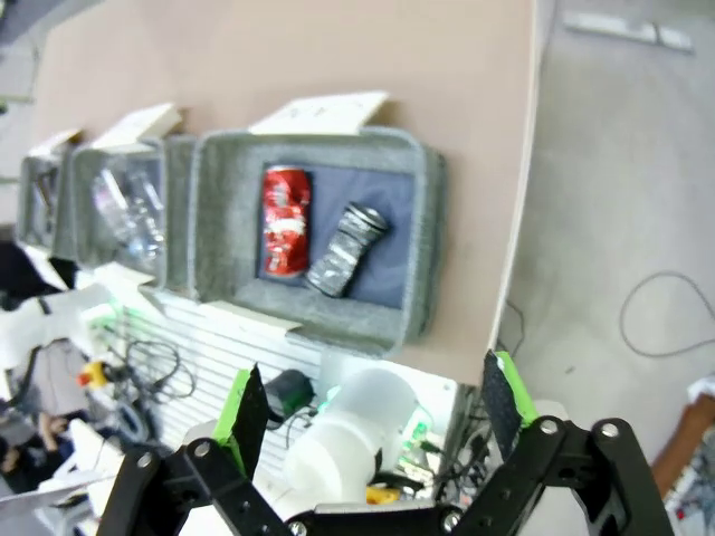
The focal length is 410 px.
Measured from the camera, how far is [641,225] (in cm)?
96.6

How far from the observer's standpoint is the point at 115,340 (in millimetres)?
896

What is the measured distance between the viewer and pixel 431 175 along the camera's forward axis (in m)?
0.358

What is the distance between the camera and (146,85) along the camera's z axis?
64.4cm

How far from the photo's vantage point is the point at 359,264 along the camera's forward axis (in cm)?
44.9

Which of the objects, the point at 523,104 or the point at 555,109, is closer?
the point at 523,104

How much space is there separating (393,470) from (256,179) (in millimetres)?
453

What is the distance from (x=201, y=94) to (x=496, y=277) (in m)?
0.510

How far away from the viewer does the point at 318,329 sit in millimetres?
431

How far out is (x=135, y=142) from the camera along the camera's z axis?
1.602 ft

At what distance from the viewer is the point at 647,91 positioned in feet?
2.892

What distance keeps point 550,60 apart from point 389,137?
1.035 meters

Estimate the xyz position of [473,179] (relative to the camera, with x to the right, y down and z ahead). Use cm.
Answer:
(13.3, -11.0, 42.1)

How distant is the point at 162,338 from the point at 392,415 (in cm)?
53.8

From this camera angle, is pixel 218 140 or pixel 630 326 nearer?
pixel 218 140

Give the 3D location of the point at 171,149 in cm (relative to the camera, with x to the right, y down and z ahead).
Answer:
(-22.6, -16.5, 46.0)

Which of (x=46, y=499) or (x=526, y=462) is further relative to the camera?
(x=46, y=499)

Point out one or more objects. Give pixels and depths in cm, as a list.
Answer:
- basket (421, 223): 34.2 cm
